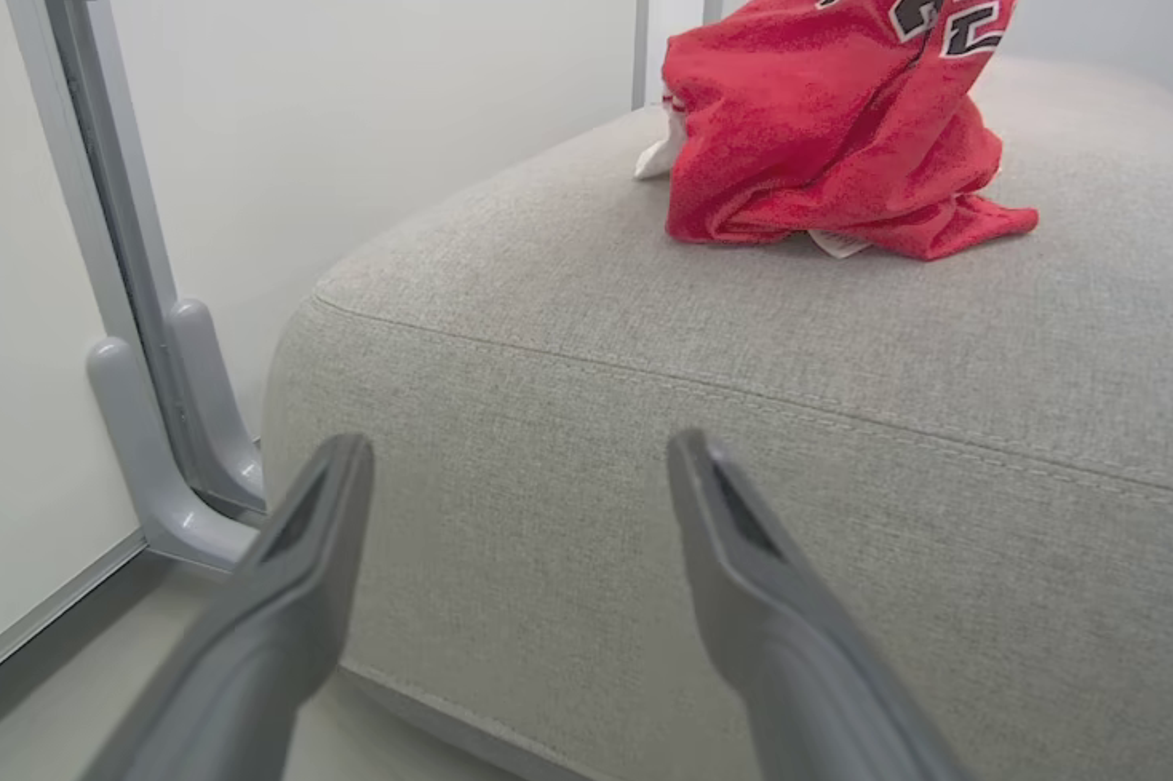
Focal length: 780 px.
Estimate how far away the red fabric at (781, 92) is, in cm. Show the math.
Actual span: about 12.1 cm
Opposite edges: (675, 99), (973, 81)
Apparent span = sqrt((973 - 675)^2 + (99 - 81)^2) = 299 px
Depth = focal length * actual span / apparent span = 780 * 12.1 / 299 = 31.6 cm
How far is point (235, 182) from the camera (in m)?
0.667
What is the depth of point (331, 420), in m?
0.390
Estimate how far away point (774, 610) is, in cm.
7.2
